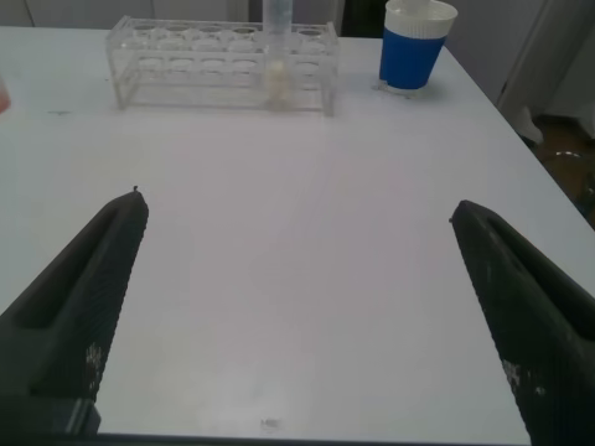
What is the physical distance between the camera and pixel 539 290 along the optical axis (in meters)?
0.089

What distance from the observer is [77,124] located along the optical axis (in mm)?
402

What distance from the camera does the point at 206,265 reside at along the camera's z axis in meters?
0.284

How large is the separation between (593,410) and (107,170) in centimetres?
36.6

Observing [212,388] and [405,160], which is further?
[405,160]

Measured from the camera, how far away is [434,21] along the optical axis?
0.436 meters

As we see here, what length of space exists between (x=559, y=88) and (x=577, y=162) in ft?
1.172

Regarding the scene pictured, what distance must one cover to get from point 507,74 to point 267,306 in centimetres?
157.1

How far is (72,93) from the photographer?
0.448 meters

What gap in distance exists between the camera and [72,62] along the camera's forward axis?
509 mm

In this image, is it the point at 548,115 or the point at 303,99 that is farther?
the point at 548,115

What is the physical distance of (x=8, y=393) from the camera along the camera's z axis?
0.192ft

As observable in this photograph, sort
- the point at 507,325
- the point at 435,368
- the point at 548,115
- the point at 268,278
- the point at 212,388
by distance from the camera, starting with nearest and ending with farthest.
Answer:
the point at 507,325 < the point at 212,388 < the point at 435,368 < the point at 268,278 < the point at 548,115

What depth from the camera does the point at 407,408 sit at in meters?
0.226

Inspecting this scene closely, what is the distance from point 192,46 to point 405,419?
394 millimetres

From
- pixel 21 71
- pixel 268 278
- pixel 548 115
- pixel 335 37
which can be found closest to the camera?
pixel 268 278

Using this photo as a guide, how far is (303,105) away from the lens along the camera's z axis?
0.455 meters

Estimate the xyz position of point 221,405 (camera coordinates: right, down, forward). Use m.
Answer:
(-0.042, 0.100, 0.217)

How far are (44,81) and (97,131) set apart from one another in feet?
0.498

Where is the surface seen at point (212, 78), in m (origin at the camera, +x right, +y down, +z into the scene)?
(-0.097, -0.165, 0.454)

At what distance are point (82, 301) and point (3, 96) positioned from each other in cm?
45.7

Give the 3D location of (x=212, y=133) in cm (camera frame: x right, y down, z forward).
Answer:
(-8.7, -9.2, 40.6)

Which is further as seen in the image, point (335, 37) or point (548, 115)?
point (548, 115)
